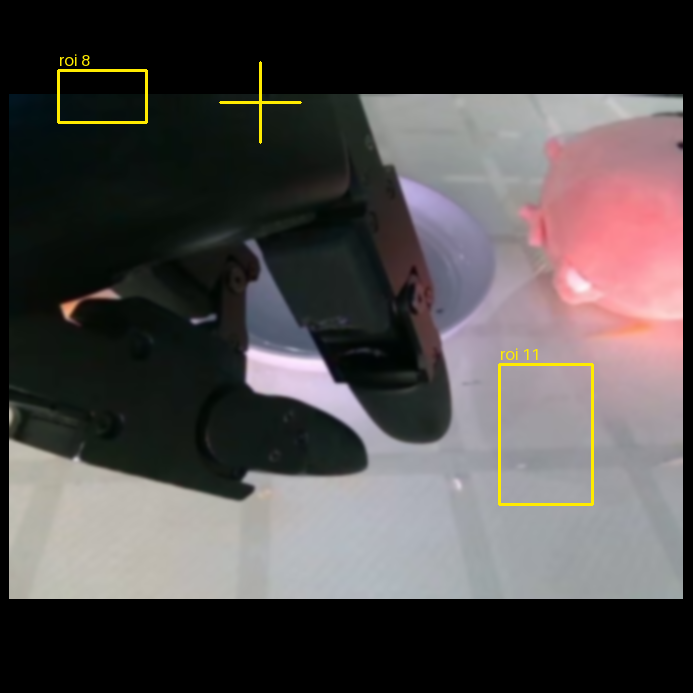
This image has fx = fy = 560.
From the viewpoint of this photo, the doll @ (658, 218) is 276mm away.
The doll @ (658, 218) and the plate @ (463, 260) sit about 110mm from each other.
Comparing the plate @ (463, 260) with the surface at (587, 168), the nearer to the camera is the surface at (587, 168).
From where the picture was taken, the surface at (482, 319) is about 333mm away.
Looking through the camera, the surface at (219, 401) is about 103mm away.
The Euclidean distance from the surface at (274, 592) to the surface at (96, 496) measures 88mm.
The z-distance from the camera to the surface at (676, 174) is 273mm.
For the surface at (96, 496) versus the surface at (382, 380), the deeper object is the surface at (96, 496).
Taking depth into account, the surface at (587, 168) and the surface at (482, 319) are 101mm apart.
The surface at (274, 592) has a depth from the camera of 212mm.
